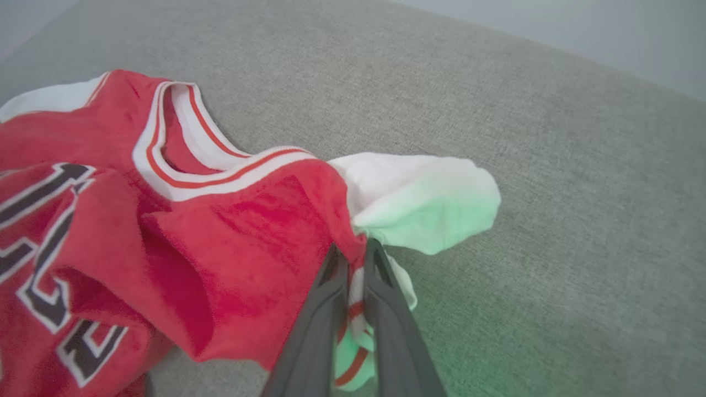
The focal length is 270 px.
closer: the garment near (220, 221) or the point at (362, 83): the garment near (220, 221)
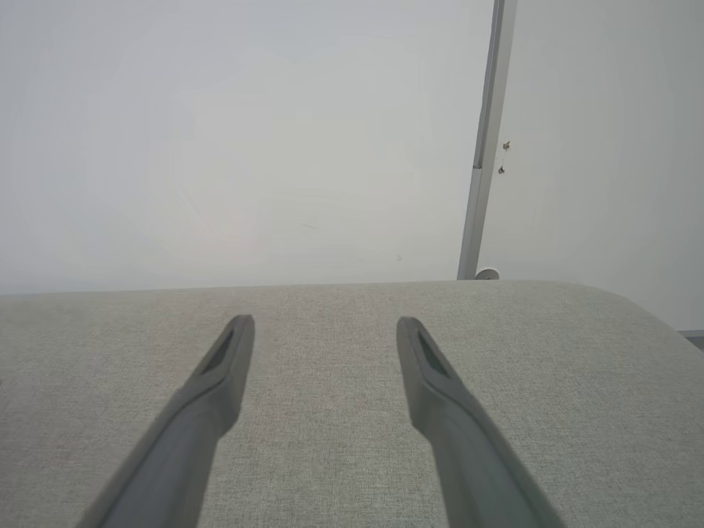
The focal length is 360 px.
closer: the point at (199, 235) or the point at (687, 235): the point at (199, 235)
